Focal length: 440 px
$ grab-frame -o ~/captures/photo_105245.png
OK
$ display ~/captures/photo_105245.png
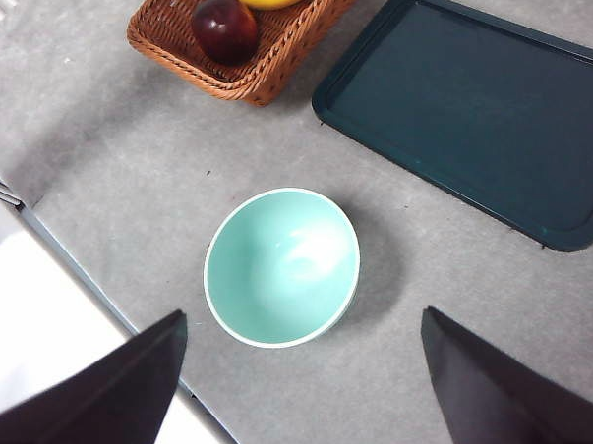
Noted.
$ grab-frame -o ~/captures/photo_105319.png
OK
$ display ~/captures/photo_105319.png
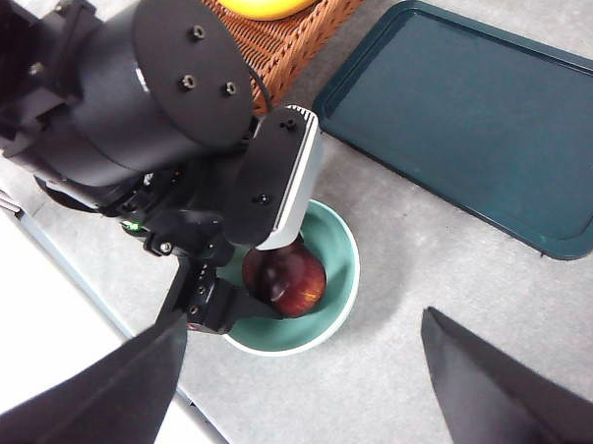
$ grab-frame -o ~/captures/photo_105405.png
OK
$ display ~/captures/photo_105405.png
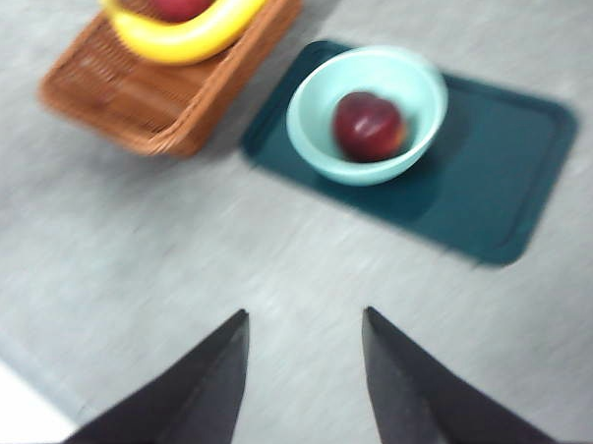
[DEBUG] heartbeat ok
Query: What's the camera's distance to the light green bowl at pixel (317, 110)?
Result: 15.4 in
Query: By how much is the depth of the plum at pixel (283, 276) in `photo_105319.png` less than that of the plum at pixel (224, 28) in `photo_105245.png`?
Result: 4.4 in
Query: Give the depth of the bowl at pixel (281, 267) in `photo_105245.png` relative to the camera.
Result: 14.9 in
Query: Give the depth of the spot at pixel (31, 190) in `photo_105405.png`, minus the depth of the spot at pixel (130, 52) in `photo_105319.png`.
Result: 13.4 in
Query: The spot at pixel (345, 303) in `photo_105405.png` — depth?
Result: 13.7 in
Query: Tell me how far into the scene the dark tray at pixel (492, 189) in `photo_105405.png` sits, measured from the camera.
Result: 14.0 in
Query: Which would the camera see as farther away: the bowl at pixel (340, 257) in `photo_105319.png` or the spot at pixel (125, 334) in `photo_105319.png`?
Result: The spot at pixel (125, 334) in `photo_105319.png`
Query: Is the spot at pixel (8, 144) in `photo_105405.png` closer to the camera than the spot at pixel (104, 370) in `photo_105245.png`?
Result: Nope
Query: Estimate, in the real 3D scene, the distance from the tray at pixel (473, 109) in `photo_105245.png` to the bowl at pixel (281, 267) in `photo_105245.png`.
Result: 8.3 in
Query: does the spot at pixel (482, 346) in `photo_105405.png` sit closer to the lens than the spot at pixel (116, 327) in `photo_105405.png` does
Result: Yep
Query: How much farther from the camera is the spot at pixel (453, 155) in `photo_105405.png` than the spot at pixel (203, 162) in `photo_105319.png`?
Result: 6.4 in
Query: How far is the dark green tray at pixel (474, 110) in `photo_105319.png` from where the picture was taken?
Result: 14.9 in
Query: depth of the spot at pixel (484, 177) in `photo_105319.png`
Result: 14.0 in
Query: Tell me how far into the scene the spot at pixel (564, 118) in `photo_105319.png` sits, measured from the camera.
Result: 13.8 in
